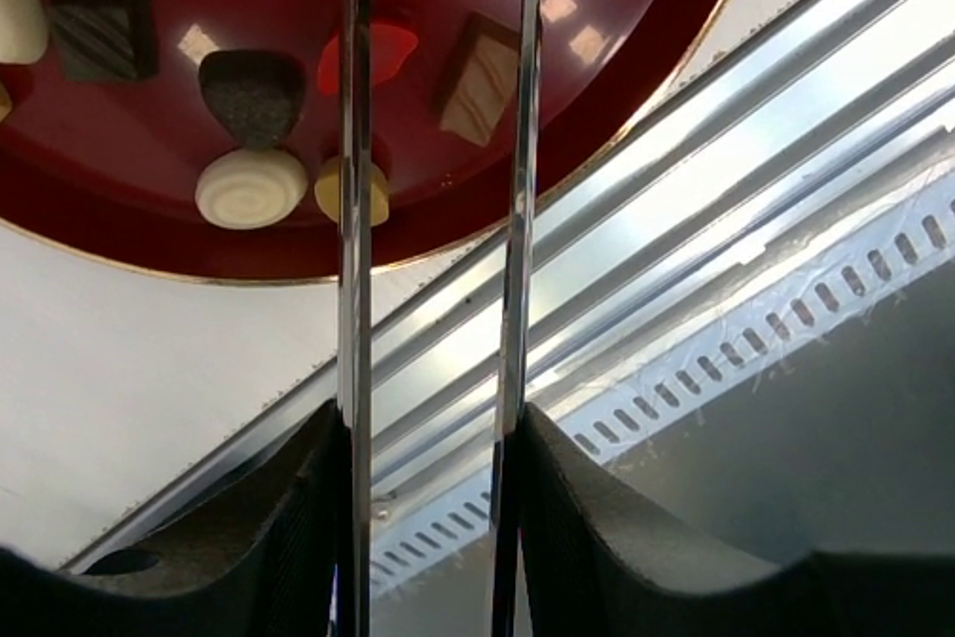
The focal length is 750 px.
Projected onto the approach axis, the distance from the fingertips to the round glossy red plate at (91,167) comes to 4.9 inches.
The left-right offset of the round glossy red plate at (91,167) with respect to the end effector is 4.6 inches left.
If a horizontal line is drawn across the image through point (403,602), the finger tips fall above it.
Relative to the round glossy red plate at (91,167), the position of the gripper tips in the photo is lower.
